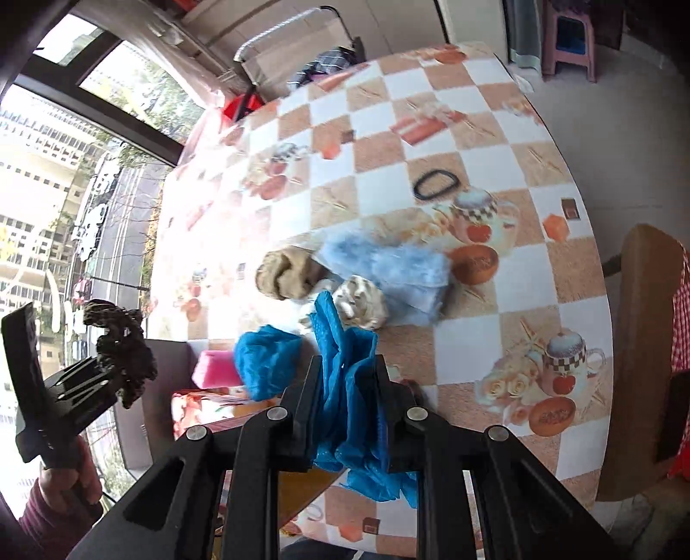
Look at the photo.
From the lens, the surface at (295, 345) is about 30.3 cm away.
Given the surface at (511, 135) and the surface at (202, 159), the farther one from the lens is the surface at (202, 159).
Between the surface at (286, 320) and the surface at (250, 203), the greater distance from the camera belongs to the surface at (250, 203).
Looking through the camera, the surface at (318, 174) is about 34.7 cm away.
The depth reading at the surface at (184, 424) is 30.2 cm.
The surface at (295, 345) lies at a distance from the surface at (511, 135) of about 37.5 cm.
